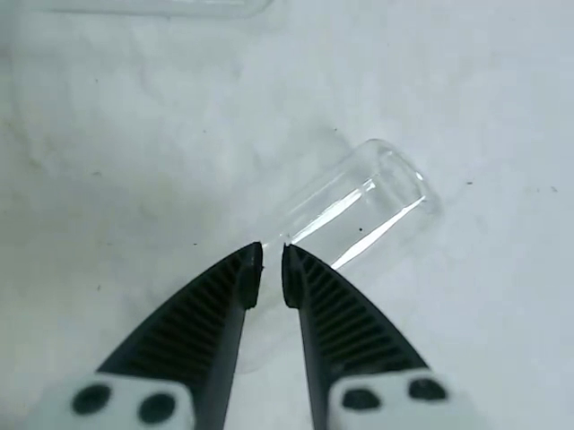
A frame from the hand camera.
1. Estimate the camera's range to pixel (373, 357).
around 9.0cm
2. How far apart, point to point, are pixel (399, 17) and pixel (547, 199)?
around 12.0cm
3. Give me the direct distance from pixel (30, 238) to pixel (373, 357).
around 15.9cm
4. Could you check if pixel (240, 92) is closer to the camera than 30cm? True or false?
true
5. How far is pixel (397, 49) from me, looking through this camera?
around 20.3cm
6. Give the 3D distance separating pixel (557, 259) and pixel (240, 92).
around 18.3cm
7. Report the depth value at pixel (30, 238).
around 17.9cm
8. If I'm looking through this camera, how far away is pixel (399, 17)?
around 20.4cm
